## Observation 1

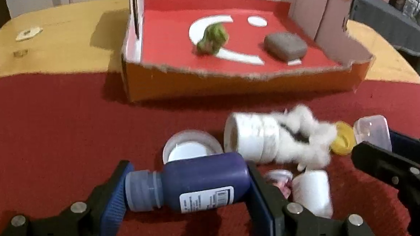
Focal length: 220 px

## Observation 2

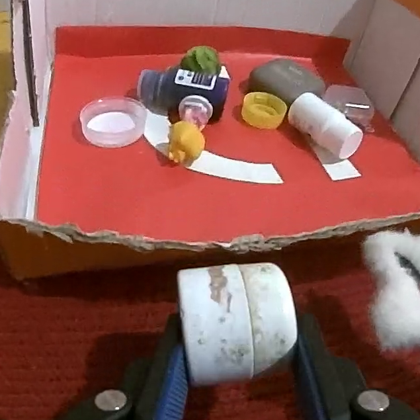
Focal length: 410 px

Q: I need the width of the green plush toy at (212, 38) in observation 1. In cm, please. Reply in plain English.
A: It measures about 2.6cm.
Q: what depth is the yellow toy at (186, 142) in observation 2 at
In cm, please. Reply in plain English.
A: That's 21.7cm.
